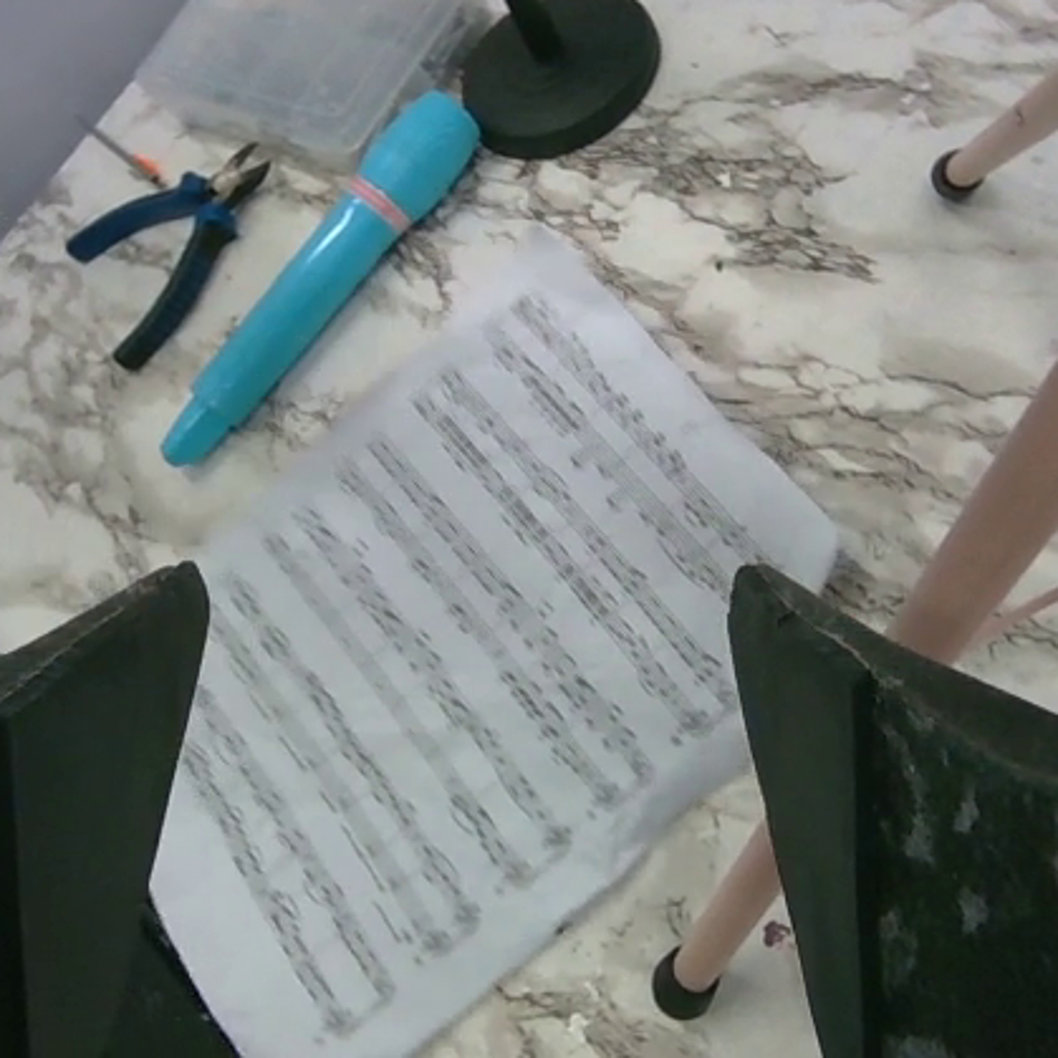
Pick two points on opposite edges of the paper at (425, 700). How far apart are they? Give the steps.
Physical size ≈ 31.5 cm
Edges: (173, 939), (723, 421)
Size in the image = √((723 − 173)² + (939 − 421)²) = 756 px
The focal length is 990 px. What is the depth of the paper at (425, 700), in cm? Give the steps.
Distance = focal length × physical size ÷ size in the image = 990 × 31.5 ÷ 756 = 41.2 cm
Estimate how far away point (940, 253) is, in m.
0.404
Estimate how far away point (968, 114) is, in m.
0.425
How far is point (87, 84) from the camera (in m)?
0.719
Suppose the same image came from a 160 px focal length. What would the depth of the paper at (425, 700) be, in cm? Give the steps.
Distance = focal length × physical size ÷ size in the image = 160 × 31.5 ÷ 756 = 6.7 cm
